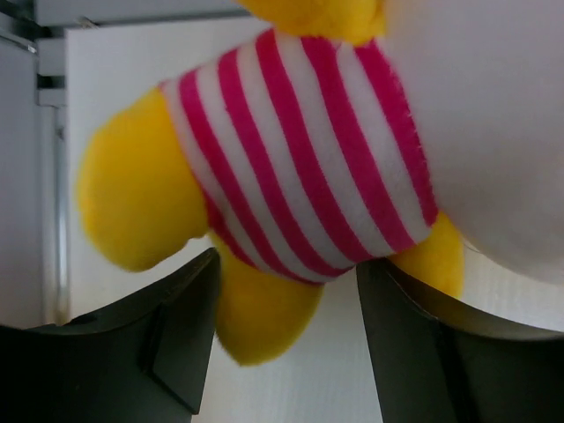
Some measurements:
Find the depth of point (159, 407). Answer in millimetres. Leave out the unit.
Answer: 80
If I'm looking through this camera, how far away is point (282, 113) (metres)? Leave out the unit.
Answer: 0.082
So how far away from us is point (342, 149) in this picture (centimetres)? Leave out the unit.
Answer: 8.2
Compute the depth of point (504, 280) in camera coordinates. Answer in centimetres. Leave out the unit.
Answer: 13.7
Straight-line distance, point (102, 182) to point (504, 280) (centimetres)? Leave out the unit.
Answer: 14.7
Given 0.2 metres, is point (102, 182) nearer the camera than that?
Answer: yes
